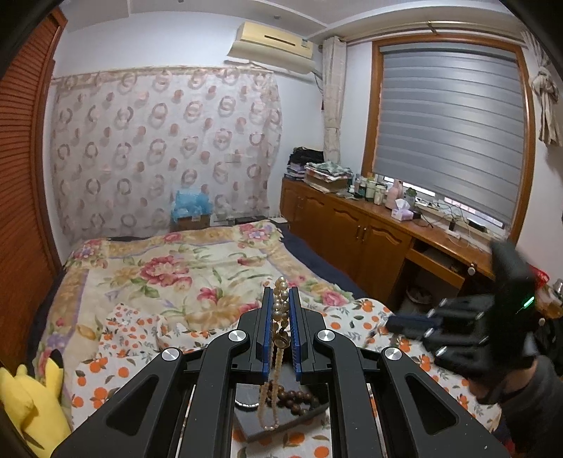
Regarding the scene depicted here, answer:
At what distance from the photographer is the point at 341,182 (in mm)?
1794

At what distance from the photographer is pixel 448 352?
0.412 ft

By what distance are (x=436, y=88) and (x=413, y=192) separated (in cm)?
95.1

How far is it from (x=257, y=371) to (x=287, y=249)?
124.6 cm

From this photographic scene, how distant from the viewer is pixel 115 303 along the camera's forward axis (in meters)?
0.68

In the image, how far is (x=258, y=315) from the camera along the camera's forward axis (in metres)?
0.09

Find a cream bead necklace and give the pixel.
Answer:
[277,356]

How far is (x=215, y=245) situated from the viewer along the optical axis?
1249 mm

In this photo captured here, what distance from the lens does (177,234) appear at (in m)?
1.27

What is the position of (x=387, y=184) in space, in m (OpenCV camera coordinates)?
(0.948, -0.496, 1.712)

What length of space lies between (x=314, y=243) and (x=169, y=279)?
140.4 cm

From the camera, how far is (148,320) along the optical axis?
0.62 m

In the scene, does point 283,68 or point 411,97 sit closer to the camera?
point 411,97

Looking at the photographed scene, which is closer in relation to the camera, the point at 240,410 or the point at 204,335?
the point at 240,410

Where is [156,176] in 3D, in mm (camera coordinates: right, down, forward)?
(-1105, -561, 1636)

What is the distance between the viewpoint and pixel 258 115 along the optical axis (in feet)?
6.04

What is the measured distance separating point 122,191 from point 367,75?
250.6cm

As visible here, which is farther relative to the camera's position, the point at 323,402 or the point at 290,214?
the point at 290,214

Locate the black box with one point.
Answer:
(281, 415)
